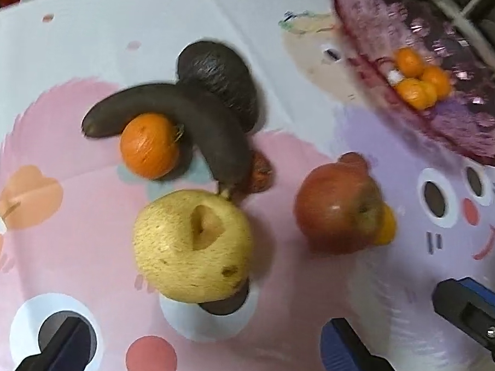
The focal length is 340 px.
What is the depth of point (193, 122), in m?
0.217
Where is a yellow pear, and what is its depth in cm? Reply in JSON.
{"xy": [193, 245], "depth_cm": 18.0}
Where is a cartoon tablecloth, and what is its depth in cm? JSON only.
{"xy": [105, 43], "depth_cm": 27.9}
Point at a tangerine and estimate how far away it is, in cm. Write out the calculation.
Position in the image: (150, 145)
Opposite edges: (127, 123), (173, 169)
Span in pixels = sqrt((173 - 127)^2 + (169 - 123)^2) = 65 px
Actual span: about 4.4 cm
Depth = focal length * actual span / span in pixels = 340 * 4.4 / 65 = 23.0 cm
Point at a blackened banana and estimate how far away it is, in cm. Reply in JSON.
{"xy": [182, 120], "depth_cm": 21.9}
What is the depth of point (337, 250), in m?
0.218
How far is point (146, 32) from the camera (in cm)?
29.0
